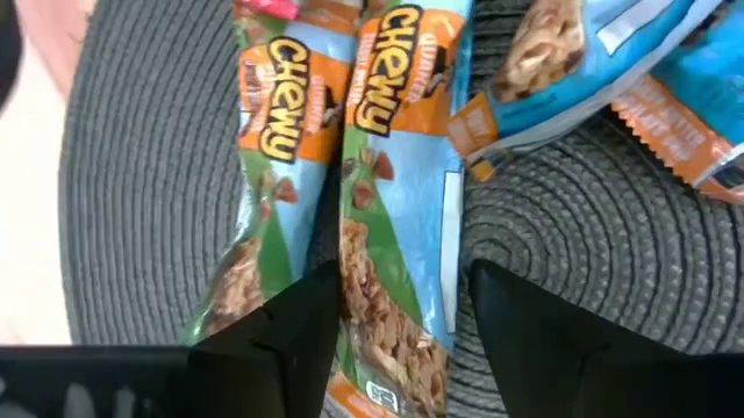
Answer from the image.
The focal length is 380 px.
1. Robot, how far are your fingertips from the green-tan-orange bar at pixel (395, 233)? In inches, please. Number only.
0.8
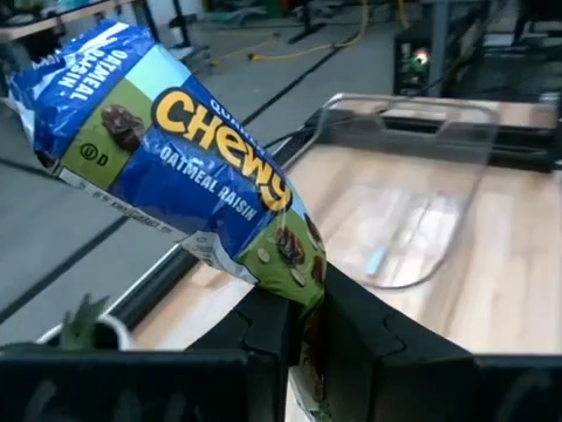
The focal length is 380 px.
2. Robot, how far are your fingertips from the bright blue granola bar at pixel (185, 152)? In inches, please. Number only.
2.2
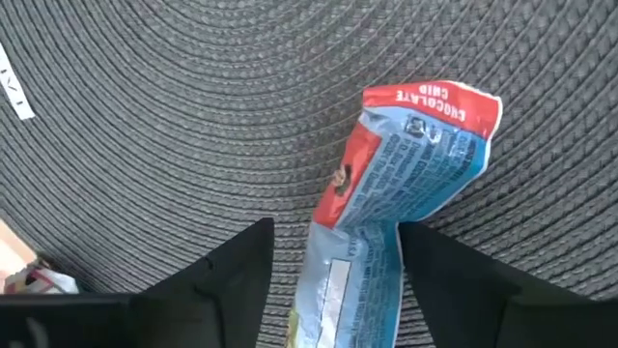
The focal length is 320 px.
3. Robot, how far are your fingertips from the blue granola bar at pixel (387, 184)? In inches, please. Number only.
1.2
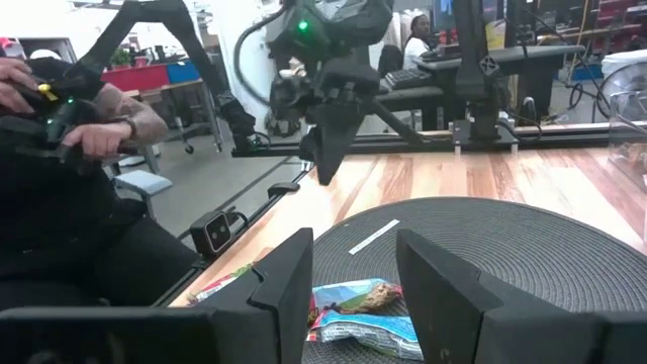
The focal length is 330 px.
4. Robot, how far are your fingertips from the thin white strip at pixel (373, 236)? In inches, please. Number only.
13.4
